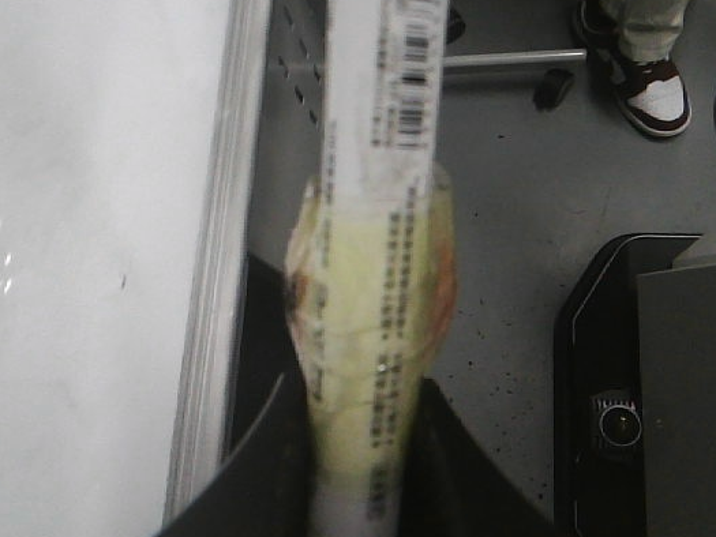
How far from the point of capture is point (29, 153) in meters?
0.229

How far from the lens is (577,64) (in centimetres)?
111.6

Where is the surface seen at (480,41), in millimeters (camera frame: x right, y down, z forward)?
(217, -401, 1172)

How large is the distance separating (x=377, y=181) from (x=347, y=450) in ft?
0.134

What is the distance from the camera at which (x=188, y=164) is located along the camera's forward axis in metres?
0.268

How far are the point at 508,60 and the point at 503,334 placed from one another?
44.1cm

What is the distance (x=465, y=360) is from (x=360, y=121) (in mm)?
996

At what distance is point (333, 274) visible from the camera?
3.87 inches

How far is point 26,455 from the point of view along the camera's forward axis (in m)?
0.219

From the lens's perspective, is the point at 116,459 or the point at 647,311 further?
the point at 647,311

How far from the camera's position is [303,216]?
0.103 meters

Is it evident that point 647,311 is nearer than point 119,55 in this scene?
No

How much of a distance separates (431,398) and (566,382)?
0.907 meters

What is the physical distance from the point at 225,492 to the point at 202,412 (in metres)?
0.185

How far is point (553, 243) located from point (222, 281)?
0.891 metres

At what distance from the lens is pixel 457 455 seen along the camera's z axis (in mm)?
88

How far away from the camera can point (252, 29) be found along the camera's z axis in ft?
0.954

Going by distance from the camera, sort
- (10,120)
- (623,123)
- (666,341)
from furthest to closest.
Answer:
(623,123)
(666,341)
(10,120)

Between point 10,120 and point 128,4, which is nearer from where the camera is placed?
point 10,120

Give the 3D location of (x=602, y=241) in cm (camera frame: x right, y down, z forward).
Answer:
(38.6, -4.2, 106.6)

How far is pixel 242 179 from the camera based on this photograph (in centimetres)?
27.7

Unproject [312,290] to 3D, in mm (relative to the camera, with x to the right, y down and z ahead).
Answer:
(-7, 3, 101)

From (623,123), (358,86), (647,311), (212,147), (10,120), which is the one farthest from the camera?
(623,123)
